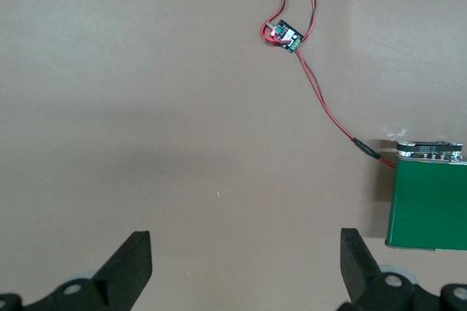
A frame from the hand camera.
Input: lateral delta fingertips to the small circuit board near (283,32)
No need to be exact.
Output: Something like 4 centimeters right.
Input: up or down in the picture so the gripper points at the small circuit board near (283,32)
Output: Up, in its own frame.
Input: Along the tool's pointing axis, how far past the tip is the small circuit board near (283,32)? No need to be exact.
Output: 39 centimeters from the fingertips.
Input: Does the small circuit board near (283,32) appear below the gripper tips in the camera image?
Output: No.
